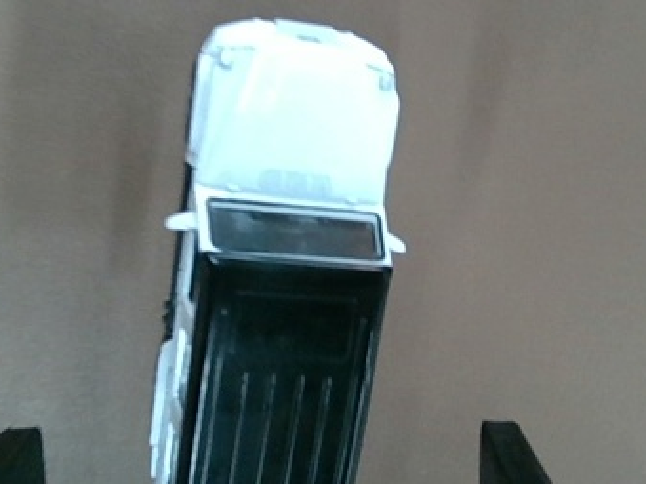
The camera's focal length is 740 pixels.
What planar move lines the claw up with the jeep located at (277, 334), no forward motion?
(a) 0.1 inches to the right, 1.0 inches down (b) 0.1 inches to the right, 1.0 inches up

(b) 0.1 inches to the right, 1.0 inches up

